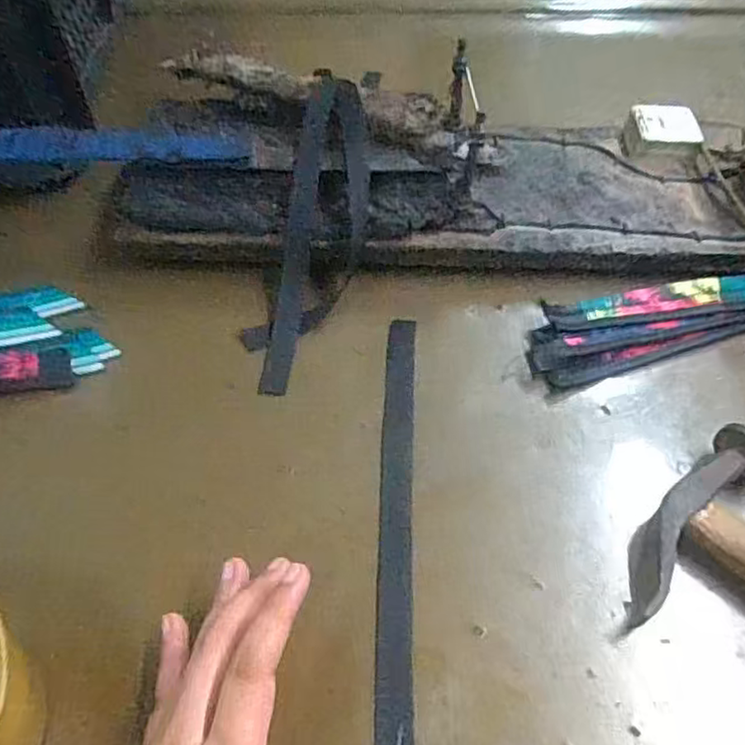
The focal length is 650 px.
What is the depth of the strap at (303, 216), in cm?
43.3
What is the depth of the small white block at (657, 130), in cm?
49.7
